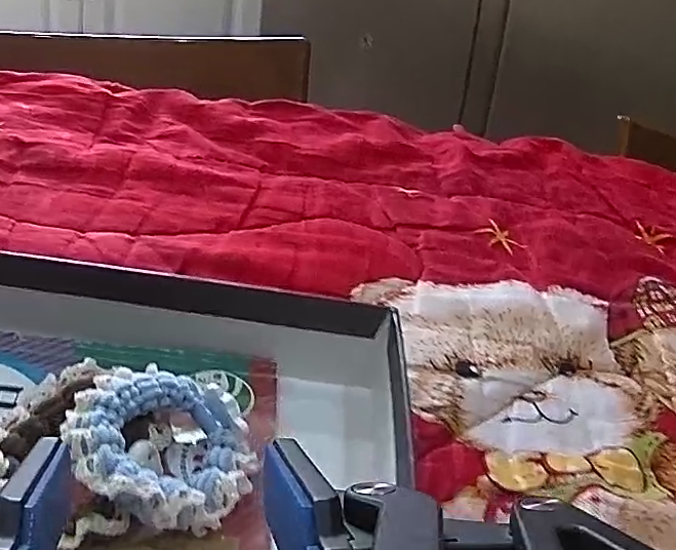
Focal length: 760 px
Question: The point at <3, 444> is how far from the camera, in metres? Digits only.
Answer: 0.233

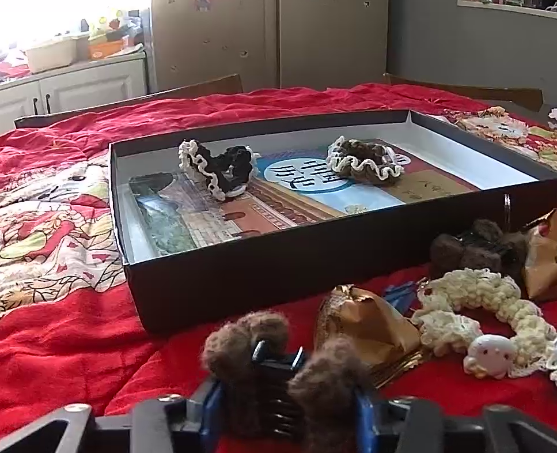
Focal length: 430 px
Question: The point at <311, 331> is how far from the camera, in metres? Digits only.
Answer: 0.197

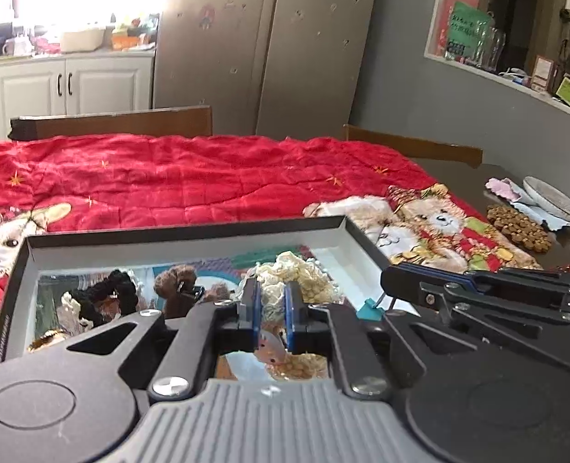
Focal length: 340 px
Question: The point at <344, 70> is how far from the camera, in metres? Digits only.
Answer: 1.417

